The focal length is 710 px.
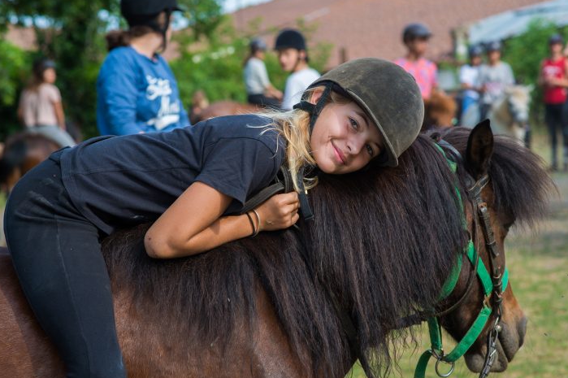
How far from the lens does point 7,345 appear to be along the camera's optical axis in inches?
82.1

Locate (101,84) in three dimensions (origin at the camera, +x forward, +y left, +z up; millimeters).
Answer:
(4244, 1092, 626)

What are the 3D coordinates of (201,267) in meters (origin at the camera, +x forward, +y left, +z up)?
(2.23, 0.26, -0.25)

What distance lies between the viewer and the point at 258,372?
2120mm

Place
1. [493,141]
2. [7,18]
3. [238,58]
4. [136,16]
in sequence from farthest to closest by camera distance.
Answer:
1. [238,58]
2. [7,18]
3. [136,16]
4. [493,141]

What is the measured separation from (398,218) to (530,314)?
3.79 m

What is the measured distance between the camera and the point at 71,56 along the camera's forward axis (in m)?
15.4

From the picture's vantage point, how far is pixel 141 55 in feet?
14.1

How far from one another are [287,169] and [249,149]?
7.6 inches

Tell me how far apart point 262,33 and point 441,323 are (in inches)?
997

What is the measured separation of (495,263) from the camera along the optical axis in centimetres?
253

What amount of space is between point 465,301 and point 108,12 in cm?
1282

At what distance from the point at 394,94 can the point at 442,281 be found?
65 cm

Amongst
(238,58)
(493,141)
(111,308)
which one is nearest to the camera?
(111,308)

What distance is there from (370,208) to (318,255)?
234 mm

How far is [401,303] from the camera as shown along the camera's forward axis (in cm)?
233

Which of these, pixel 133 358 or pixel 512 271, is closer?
pixel 133 358

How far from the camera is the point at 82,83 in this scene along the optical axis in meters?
15.2

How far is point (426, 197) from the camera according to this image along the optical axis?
236cm

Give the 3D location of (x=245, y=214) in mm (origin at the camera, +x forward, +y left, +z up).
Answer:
(2234, 120, -79)

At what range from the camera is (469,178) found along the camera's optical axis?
2.50m

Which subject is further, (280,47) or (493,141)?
(280,47)

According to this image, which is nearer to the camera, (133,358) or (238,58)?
(133,358)
